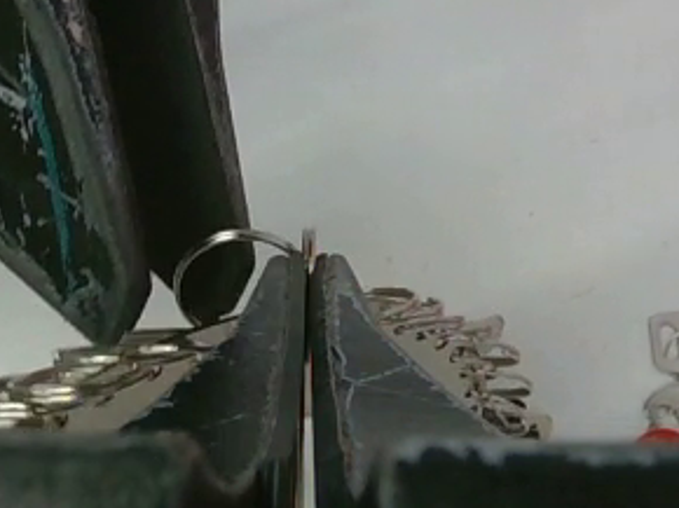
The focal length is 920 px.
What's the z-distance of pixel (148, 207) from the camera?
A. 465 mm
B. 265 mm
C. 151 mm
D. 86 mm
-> C. 151 mm
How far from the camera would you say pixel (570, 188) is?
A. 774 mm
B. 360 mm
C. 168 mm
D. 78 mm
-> B. 360 mm
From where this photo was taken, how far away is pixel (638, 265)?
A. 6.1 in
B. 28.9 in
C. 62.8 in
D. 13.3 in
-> D. 13.3 in
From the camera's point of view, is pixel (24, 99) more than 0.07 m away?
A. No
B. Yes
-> B. Yes
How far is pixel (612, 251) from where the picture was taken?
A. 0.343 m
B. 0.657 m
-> A. 0.343 m
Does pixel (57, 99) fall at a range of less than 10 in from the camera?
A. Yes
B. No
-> A. Yes
